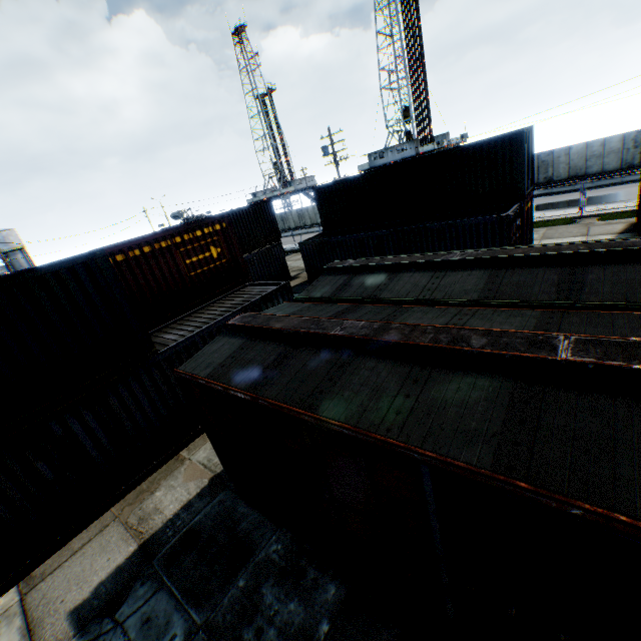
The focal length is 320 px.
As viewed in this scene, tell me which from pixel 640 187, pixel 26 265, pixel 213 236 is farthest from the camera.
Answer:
pixel 26 265

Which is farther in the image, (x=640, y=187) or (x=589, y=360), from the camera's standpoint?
(x=640, y=187)

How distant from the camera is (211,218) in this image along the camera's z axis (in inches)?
498

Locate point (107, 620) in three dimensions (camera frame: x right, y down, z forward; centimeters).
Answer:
(-386, 544, 582)

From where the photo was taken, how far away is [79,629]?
580 cm

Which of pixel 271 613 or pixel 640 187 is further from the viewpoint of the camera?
pixel 640 187

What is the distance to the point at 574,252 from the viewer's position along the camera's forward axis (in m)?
5.62

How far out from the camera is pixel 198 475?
852 cm

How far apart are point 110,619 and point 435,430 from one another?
23.2 feet

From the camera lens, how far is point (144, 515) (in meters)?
7.77

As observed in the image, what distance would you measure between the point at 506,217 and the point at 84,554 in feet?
56.3

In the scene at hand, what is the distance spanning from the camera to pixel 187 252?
12047mm

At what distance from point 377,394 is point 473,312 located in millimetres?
2446

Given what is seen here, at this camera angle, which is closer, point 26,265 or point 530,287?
point 530,287

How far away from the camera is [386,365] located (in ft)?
14.1

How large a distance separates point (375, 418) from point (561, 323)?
288 cm

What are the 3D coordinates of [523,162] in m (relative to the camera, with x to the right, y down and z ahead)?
(8.99, -6.99, 14.20)

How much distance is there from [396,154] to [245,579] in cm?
4676

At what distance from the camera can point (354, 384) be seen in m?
4.21

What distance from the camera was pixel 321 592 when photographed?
5352 mm

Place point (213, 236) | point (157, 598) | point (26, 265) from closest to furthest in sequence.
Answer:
point (157, 598) < point (213, 236) < point (26, 265)

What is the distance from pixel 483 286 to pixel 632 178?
3210 cm

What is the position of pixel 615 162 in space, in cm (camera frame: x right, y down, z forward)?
(2590, -1385, 2814)
